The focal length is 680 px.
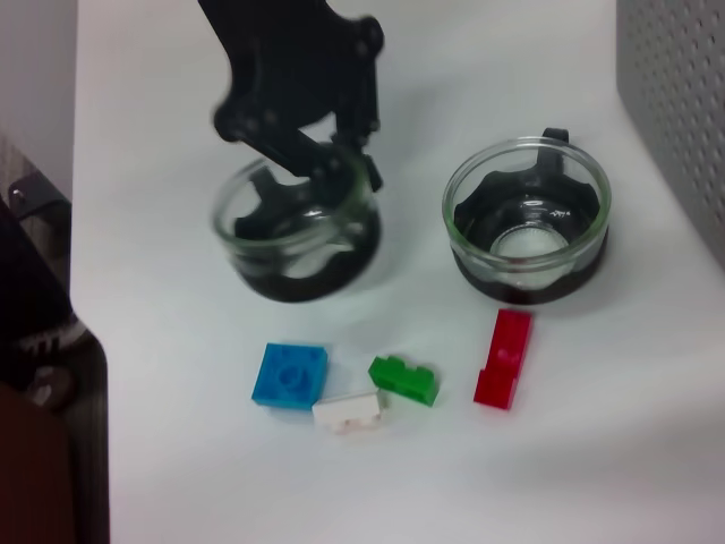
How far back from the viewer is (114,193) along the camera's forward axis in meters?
0.470

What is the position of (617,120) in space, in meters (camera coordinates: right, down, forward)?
(0.138, -0.086, 0.384)

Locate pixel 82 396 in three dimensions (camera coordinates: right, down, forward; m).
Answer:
(-0.528, 0.223, 1.274)

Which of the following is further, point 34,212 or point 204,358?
point 34,212

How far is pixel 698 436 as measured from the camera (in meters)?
0.288

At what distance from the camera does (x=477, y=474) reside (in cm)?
30.4

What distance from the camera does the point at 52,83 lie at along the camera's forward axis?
0.744m

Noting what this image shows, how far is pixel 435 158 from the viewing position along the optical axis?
16.06 inches

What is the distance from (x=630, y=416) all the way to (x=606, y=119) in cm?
17.4

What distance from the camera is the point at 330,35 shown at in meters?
0.295

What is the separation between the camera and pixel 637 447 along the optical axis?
292 mm

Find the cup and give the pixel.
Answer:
(296, 234)

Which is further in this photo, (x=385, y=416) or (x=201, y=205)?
(x=201, y=205)

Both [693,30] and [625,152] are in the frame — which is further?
[625,152]

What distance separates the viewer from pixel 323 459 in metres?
0.327

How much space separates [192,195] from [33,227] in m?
1.273

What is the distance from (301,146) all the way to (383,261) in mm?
97

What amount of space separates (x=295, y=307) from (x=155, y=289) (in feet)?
0.310
